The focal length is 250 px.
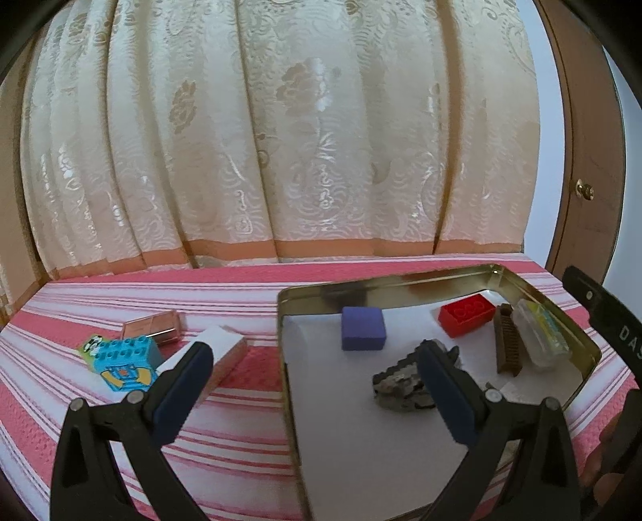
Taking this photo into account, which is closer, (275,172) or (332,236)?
(275,172)

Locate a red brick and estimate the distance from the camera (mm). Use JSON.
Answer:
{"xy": [467, 314], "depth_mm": 214}

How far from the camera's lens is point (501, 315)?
209 millimetres

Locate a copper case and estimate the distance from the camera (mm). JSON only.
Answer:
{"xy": [154, 326], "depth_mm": 222}

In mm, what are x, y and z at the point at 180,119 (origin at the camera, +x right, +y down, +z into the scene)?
(-203, -235, 277)

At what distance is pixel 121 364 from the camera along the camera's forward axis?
14.9cm

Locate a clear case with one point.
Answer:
[541,336]

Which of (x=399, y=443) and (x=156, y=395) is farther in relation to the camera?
(x=399, y=443)

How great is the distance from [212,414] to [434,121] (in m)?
0.43

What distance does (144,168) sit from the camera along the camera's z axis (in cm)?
27.5

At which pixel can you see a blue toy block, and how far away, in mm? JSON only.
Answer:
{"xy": [122, 362], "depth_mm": 149}

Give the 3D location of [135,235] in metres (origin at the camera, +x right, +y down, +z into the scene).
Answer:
(-0.302, -0.065, 0.332)

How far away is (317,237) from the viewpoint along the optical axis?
1.237 feet

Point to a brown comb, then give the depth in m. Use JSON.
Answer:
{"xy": [507, 344], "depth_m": 0.175}

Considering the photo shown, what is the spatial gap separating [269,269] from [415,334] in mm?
228

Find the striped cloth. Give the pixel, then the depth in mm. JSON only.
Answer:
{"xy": [120, 296], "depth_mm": 302}

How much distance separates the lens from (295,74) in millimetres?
246

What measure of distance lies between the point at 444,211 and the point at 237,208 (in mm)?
330

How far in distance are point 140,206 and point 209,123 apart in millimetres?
168

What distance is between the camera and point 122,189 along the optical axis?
281 millimetres

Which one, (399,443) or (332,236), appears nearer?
(399,443)

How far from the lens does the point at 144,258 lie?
0.36 m

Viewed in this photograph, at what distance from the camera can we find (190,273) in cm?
36.2
